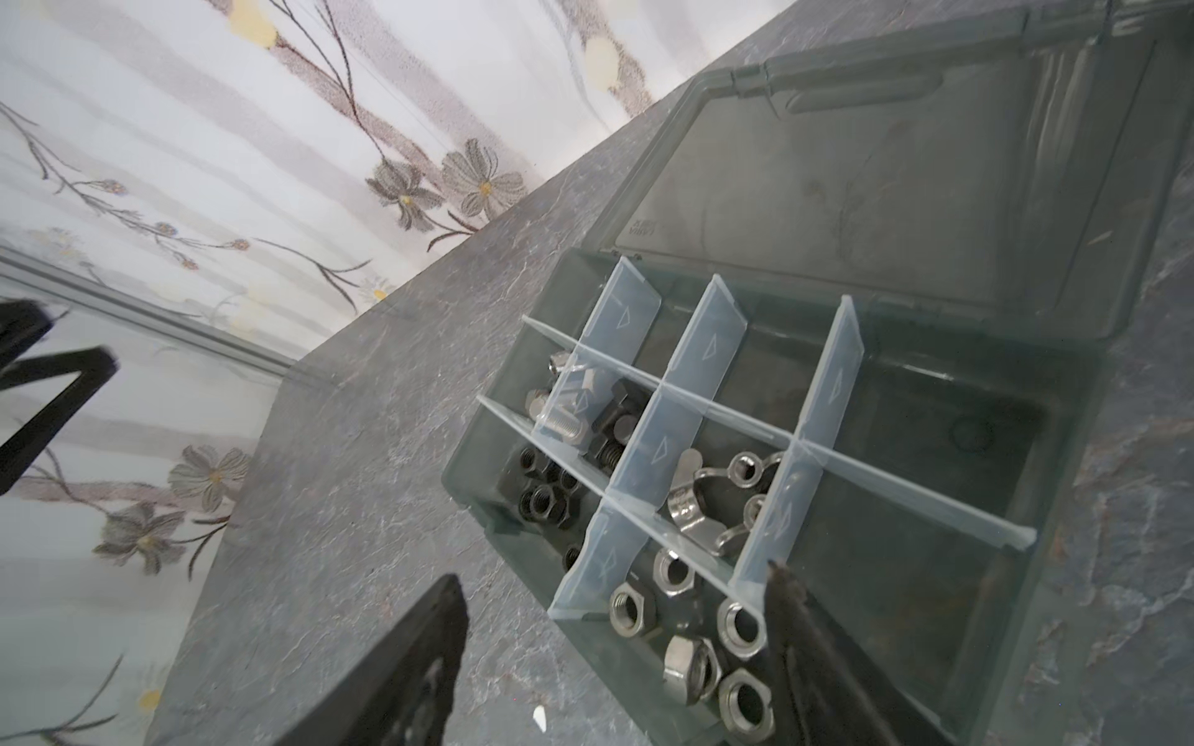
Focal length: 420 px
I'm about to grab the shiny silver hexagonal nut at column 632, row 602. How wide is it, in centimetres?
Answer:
About 2.6 cm
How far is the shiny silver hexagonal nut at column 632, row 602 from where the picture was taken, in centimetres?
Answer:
About 23.6 cm
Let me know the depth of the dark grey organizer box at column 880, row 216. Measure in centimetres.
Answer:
About 24.7 cm
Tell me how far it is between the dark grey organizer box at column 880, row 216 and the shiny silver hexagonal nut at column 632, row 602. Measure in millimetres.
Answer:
About 252 mm
